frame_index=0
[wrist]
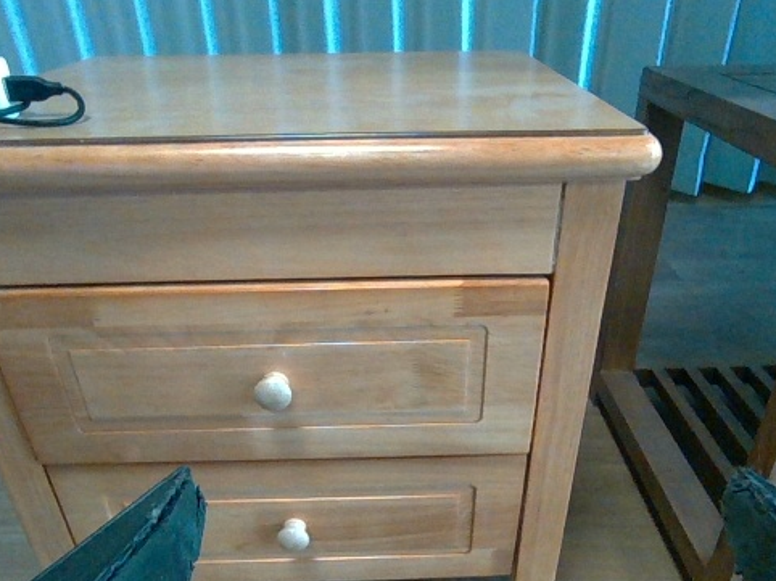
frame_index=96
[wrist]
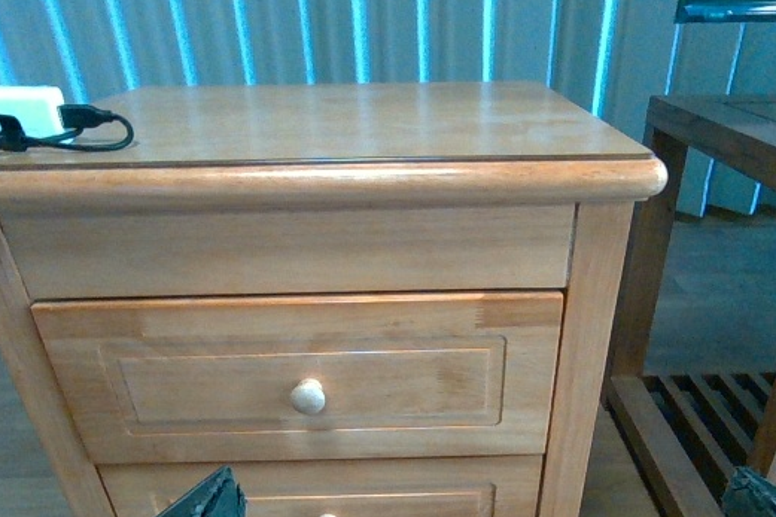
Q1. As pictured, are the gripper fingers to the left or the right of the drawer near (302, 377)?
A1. right

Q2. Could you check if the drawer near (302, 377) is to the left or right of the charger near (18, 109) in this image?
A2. right

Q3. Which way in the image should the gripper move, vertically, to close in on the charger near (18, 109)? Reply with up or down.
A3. up

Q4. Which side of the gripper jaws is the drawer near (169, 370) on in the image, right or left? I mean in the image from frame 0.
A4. left

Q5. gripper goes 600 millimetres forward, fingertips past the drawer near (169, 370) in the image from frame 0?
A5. yes

